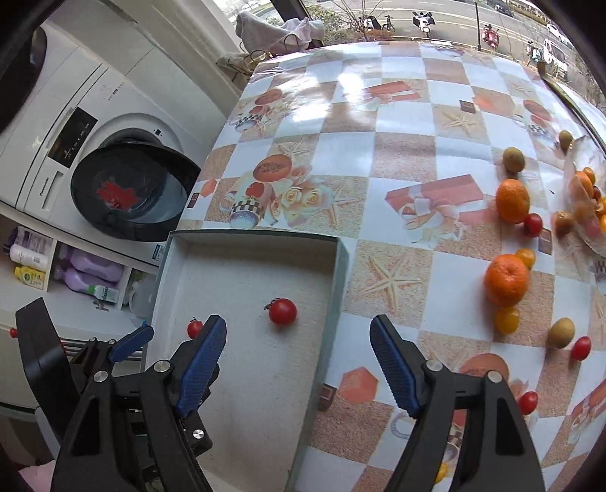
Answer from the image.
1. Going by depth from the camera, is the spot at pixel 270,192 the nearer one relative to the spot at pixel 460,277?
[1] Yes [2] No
2
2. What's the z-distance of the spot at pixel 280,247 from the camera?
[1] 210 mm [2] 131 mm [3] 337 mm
1
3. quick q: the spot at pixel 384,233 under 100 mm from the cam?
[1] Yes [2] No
2
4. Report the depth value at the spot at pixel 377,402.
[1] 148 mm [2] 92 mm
1
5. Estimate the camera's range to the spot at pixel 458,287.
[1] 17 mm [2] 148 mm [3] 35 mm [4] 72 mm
2
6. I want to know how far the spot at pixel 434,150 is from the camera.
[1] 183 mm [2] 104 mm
1
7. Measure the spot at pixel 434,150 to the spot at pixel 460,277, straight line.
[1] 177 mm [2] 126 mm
2
